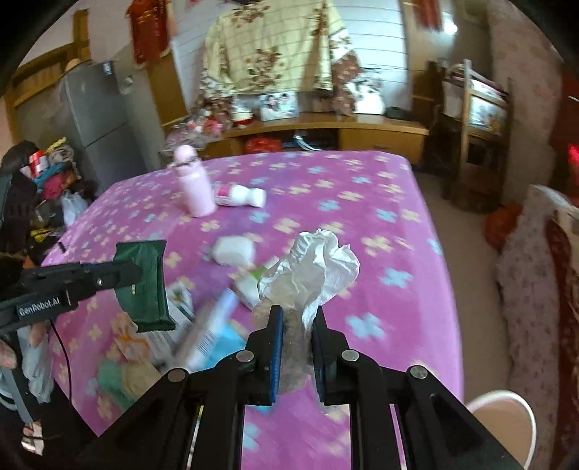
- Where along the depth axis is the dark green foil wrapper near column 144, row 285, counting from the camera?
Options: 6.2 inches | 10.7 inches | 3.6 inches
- 6.2 inches
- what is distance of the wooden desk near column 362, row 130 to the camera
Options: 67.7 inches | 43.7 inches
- 43.7 inches
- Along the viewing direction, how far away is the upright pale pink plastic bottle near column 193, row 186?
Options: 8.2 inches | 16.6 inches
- 16.6 inches
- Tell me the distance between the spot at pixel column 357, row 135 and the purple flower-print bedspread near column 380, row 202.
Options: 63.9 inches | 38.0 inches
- 38.0 inches
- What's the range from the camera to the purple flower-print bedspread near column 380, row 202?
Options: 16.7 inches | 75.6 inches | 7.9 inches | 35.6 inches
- 16.7 inches
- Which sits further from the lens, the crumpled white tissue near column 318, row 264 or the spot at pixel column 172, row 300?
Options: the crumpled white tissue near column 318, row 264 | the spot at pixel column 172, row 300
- the spot at pixel column 172, row 300
